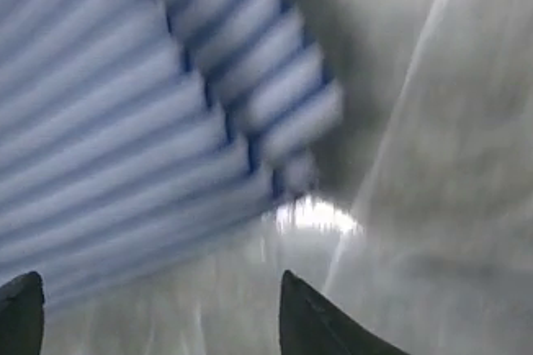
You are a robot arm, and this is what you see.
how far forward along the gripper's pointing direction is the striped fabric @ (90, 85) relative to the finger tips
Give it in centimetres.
5.2 cm
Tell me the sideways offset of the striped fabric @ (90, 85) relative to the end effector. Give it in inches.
left by 0.7 in
